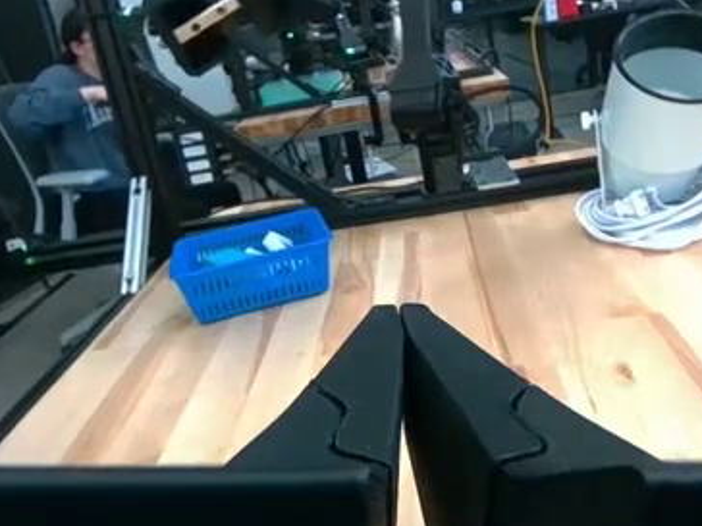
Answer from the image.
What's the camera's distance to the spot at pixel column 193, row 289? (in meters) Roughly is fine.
Estimated at 0.6 meters.
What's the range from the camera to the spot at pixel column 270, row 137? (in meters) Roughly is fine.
Roughly 1.8 meters from the viewpoint.
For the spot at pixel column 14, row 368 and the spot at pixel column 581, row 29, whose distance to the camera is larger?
The spot at pixel column 581, row 29 is deeper.
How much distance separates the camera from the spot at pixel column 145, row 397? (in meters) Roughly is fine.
Roughly 0.5 meters.
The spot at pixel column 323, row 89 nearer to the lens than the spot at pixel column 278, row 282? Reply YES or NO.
NO
